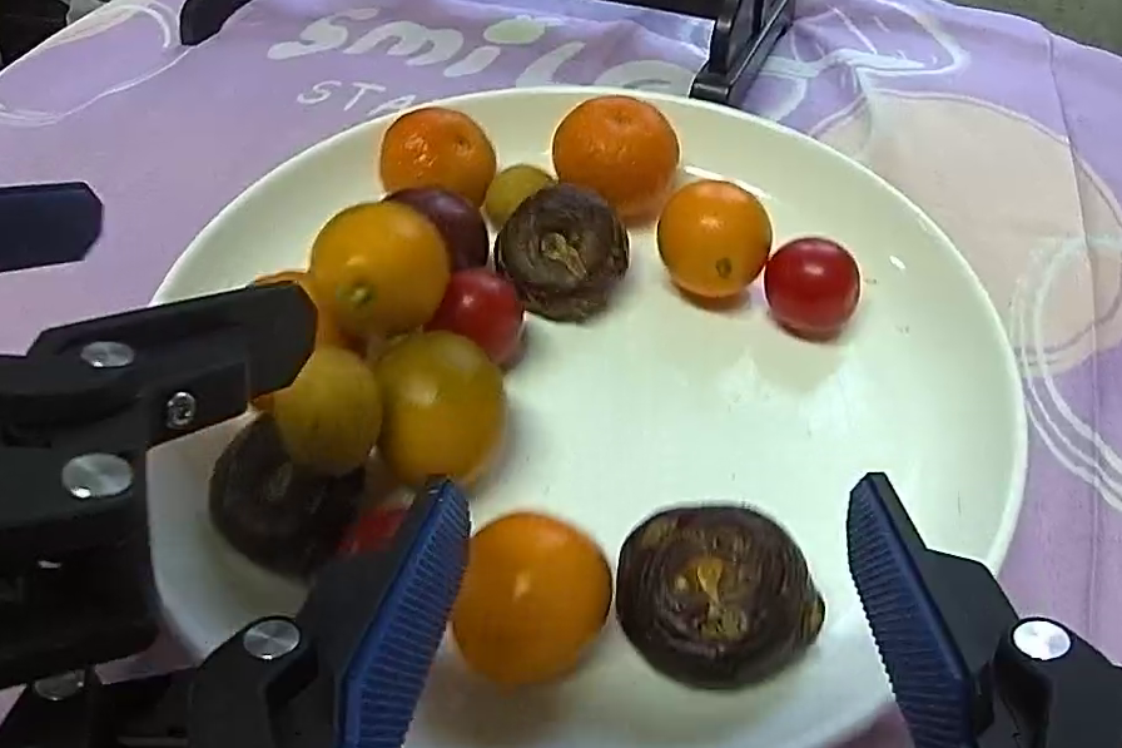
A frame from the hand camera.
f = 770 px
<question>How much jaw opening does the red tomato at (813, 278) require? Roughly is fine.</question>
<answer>Around 30 millimetres.</answer>
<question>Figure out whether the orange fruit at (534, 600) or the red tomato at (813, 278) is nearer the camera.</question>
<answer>The orange fruit.</answer>
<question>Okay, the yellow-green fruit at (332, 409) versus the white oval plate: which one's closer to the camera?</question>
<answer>The yellow-green fruit.</answer>
